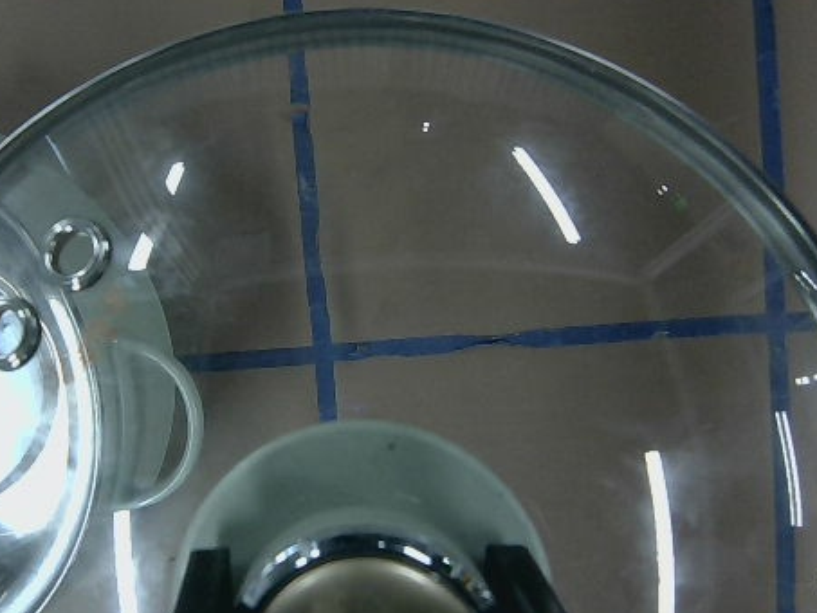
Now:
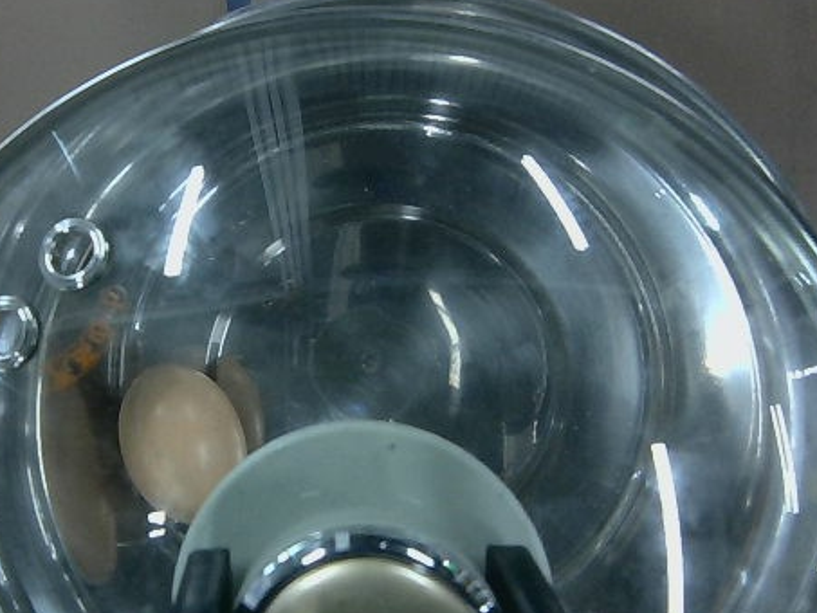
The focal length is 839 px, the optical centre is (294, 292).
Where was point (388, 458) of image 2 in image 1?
moved
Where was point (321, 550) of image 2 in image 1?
moved
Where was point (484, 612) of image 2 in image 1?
moved
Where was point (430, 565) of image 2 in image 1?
moved
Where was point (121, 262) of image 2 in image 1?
out of view
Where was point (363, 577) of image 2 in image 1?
moved
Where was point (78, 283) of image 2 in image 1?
out of view
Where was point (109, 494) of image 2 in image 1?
out of view
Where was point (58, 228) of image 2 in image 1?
out of view
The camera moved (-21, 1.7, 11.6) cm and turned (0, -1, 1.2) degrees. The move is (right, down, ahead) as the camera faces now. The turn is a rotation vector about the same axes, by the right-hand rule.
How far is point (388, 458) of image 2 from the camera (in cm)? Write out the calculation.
Same point in image 1: it moved, so can't triangulate
Depth by eye ≈ 15.6 cm
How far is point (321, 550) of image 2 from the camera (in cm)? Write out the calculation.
Same point in image 1: it moved, so can't triangulate
Depth by eye ≈ 13.3 cm
